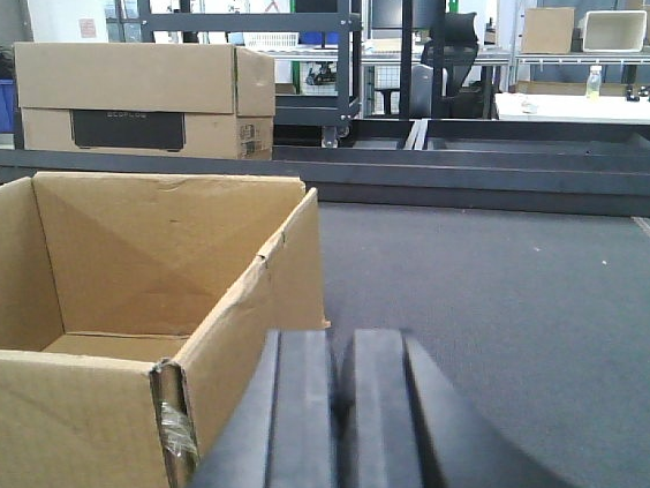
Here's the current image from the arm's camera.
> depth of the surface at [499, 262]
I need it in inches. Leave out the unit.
32.4
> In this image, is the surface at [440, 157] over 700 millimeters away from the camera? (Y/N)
Y.
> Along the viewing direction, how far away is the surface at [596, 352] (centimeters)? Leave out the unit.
61.6
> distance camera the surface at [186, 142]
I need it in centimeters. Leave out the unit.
111.1
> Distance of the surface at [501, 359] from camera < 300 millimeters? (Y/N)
N.
